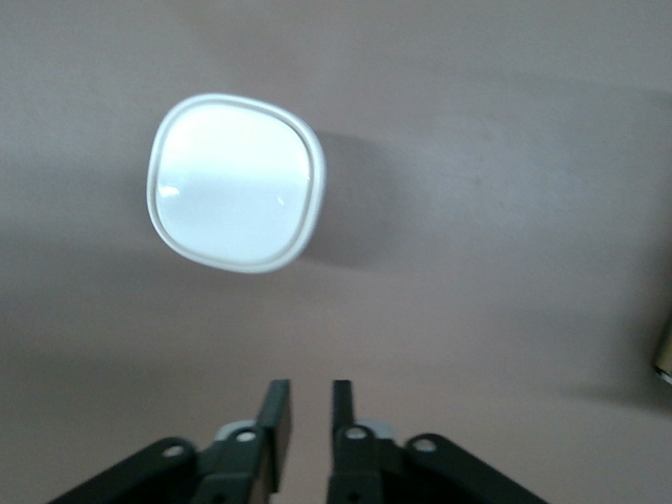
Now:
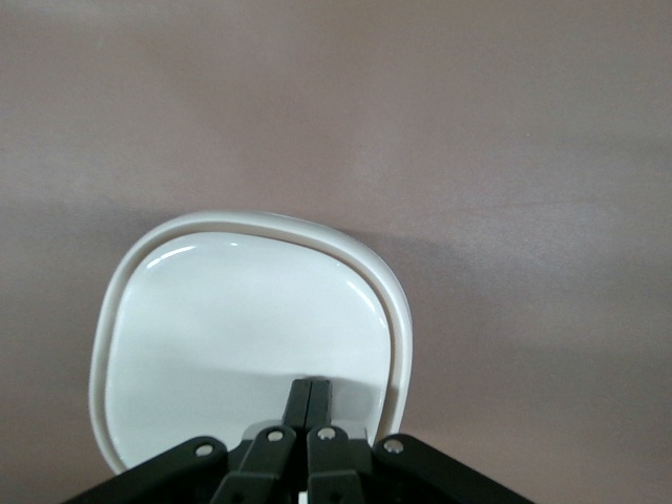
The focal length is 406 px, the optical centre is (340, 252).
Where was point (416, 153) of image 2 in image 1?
[352, 75]
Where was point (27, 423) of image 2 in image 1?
[83, 257]
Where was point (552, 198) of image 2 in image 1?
[443, 111]
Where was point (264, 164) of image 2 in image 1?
[247, 79]
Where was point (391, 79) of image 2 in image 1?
[336, 21]
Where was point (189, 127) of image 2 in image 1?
[195, 50]
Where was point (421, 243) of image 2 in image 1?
[353, 139]
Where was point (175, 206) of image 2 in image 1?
hidden
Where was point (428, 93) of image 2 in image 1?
[362, 33]
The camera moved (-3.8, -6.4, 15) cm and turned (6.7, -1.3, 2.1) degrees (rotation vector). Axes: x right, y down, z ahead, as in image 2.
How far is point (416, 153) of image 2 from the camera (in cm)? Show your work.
In image 1: (352, 75)
Lens distortion: small
Without the rotation = (352, 75) rotated by (-6.7, 1.3, -2.1) degrees = (355, 128)
Shift in x = 355 − 416 = -61 px
Pixels from centre = 355 − 340 = 15 px
Depth = (focal length × move right − pixels from centre × move ahead) / shift = (406 × (-3.8) − 15 × 15) / (-61) = (-1542.8 − 225) / (-61) = -1767.8 / (-61) = 29.0 cm
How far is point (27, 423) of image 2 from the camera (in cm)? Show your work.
In image 1: (83, 257)
Lens distortion: small
Without the rotation = (83, 257) rotated by (-6.7, 1.3, -2.1) degrees = (95, 314)
Shift in y = 314 − 423 = -109 px
Pixels from centre = 314 − 252 = 62 px
Depth = (focal length × move down − pixels from centre × move ahead) / shift = (406 × (-6.4) − 62 × 15) / (-109) = (-2598.4 − 930) / (-109) = -3528.4 / (-109) = 32.4 cm
